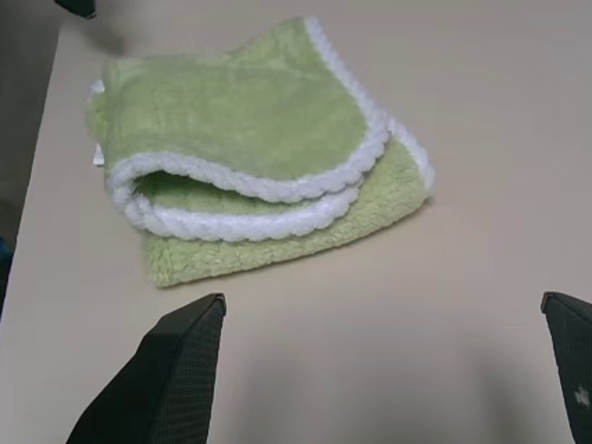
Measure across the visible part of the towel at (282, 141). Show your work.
Real span ≈ 12.3 cm
Edges: (106, 183), (390, 116)
Apparent span = √((390 - 106)² + (183 - 116)²) = 292 px
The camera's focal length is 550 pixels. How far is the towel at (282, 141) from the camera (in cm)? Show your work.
Depth = focal length × real span / apparent span = 550 × 12.3 / 292 = 23.2 cm
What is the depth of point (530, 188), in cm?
25.8
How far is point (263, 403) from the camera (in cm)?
18.9
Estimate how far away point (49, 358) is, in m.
0.198
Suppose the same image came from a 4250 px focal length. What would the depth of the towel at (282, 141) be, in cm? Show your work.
Depth = focal length × real span / apparent span = 4250 × 12.3 / 292 = 179.0 cm
